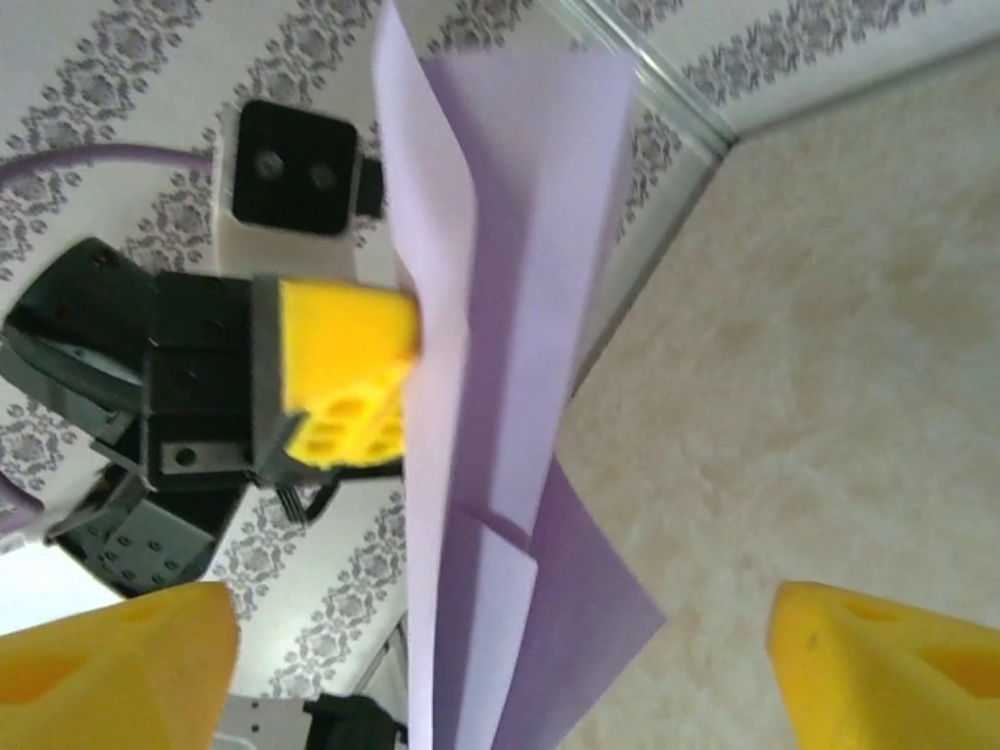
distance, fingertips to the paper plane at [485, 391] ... 0.042 m.
